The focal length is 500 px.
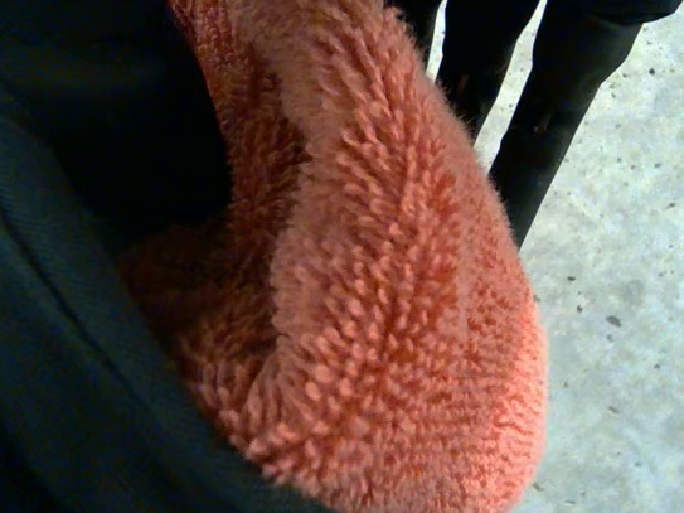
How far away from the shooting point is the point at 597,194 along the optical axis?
0.489 metres

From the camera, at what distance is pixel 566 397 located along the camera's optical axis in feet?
1.495

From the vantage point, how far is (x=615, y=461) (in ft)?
1.442

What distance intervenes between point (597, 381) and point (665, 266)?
0.127 metres

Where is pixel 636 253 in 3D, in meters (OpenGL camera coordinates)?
(0.279, 0.002, -0.474)

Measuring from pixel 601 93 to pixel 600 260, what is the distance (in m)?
0.172

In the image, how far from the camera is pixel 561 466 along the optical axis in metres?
0.444

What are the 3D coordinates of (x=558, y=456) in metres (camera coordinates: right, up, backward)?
(0.196, -0.181, -0.446)

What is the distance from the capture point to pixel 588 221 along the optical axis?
0.485 m

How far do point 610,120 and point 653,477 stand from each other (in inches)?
13.29

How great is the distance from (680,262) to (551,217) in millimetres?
123

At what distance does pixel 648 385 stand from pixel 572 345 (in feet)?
0.238

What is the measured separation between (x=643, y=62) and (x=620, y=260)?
0.208 metres

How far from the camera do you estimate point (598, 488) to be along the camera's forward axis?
0.437 m

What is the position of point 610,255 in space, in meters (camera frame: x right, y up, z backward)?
(0.256, 0.001, -0.476)

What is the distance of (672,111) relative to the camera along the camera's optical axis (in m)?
0.498

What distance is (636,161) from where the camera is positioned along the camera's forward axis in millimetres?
491

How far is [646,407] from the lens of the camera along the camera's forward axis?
17.55 inches
